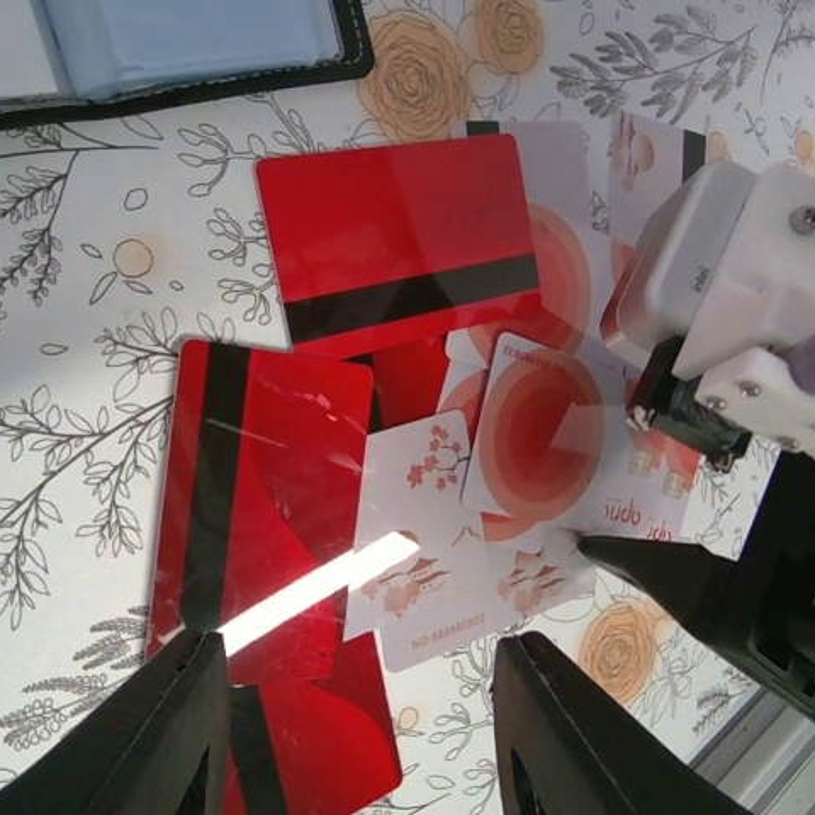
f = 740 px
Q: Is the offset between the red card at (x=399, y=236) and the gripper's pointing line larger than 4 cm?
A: No
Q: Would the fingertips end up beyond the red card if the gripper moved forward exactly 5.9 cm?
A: No
